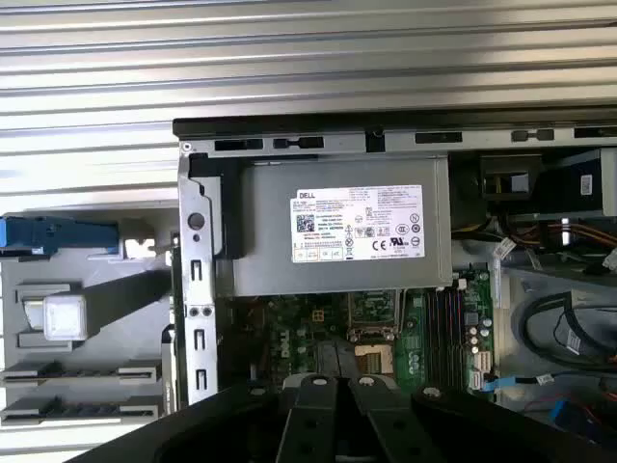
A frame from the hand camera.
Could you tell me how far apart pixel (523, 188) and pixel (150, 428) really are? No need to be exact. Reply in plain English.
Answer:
Close to 23 cm.
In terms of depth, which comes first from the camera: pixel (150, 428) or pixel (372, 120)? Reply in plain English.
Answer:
Pixel (150, 428), it seems.
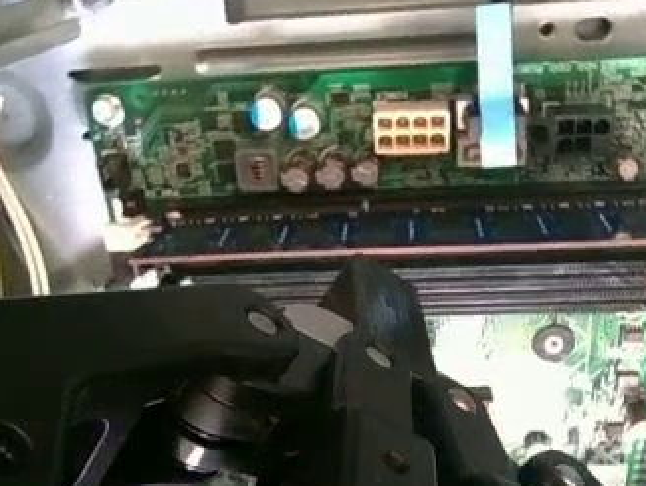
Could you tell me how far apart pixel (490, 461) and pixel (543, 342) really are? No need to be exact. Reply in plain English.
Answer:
Close to 12 cm.
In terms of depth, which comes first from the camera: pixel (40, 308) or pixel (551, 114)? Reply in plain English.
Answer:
Pixel (40, 308), it seems.
